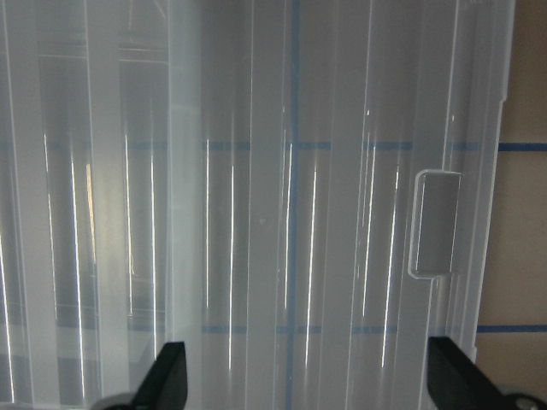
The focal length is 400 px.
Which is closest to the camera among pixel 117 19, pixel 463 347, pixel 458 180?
pixel 117 19

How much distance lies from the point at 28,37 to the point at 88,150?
0.470ft

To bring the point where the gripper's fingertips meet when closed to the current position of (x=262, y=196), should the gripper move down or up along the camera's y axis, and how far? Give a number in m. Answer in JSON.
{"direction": "up", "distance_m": 0.069}

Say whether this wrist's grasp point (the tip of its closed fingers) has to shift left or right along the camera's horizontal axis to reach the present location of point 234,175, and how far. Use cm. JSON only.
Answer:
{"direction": "left", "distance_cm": 6.2}

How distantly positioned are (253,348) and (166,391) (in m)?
0.425

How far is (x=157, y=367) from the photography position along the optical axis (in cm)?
12.5

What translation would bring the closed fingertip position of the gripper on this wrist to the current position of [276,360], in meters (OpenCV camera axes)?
(-0.010, 0.149, 0.366)

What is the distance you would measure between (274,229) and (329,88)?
0.183 m

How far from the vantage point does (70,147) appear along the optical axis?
1.555 feet

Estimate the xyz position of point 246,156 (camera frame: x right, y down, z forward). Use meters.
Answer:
(-0.035, -0.059, 0.483)

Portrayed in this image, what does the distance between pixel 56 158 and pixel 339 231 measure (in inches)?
13.96

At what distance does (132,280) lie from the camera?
0.500m

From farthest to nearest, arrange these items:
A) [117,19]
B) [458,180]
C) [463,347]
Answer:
[463,347], [458,180], [117,19]

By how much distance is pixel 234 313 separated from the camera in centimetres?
51.4

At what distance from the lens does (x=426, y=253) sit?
504 mm

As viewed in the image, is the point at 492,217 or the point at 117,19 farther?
the point at 492,217

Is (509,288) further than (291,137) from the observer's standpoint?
Yes

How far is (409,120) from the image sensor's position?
1.568 ft

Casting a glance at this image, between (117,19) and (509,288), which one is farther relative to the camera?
(509,288)

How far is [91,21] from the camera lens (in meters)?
0.452

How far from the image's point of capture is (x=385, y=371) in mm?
530

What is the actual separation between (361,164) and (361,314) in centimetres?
19.5

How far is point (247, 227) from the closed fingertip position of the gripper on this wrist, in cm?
34.1

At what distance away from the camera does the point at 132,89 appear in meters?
0.464

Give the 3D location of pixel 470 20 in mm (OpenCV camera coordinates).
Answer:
(227, -214, 460)

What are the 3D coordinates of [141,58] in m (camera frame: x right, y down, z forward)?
(-0.155, -0.169, 0.459)

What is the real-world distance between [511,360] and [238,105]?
1.608 feet
